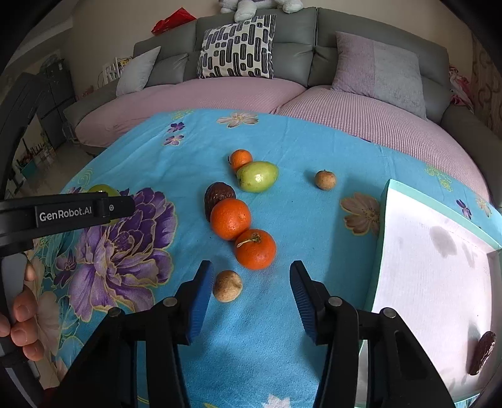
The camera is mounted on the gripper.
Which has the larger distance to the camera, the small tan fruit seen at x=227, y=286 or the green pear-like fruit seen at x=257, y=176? I think the green pear-like fruit.
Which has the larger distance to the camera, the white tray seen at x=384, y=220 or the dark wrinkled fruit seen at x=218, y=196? I think the dark wrinkled fruit.
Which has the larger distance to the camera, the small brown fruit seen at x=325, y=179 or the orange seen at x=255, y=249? I think the small brown fruit.
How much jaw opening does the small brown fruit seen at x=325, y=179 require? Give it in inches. Around 1.1 in across.
